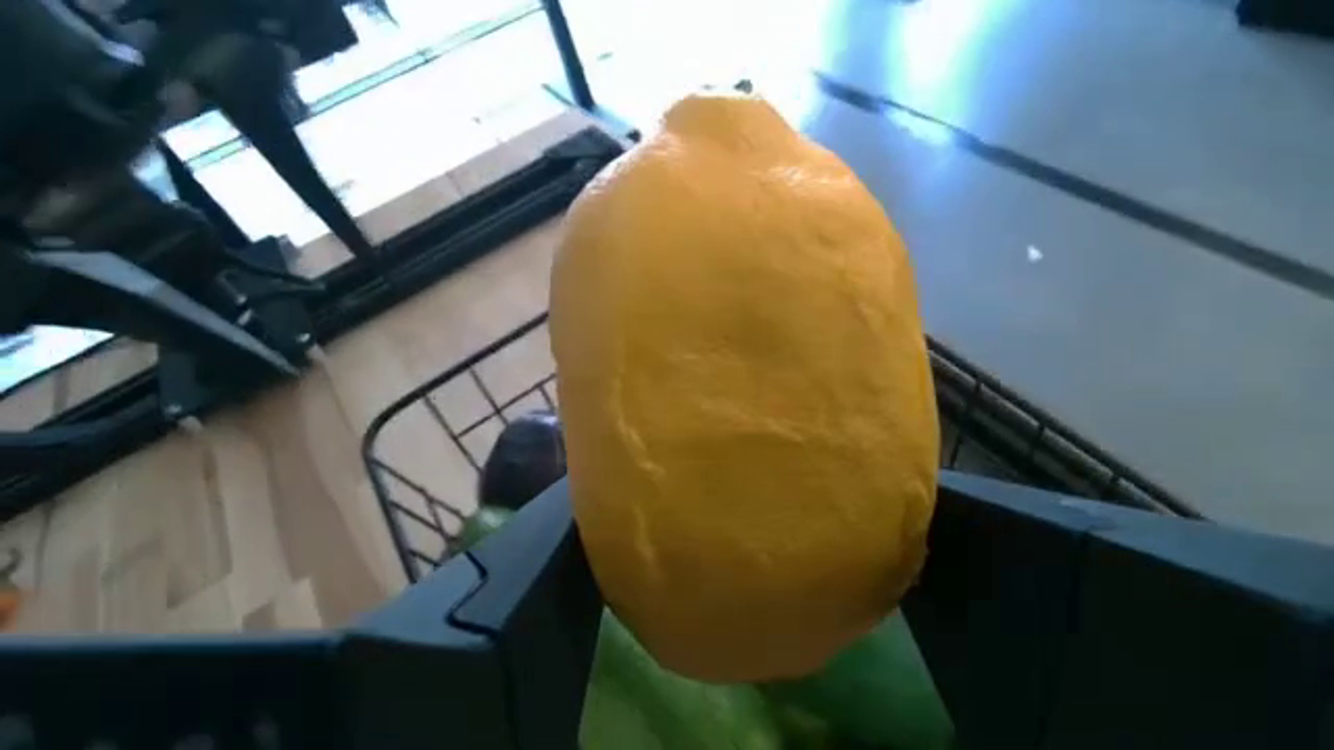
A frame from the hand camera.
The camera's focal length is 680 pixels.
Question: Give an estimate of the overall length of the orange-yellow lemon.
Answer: 7.5 cm

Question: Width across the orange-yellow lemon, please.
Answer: 4.5 cm

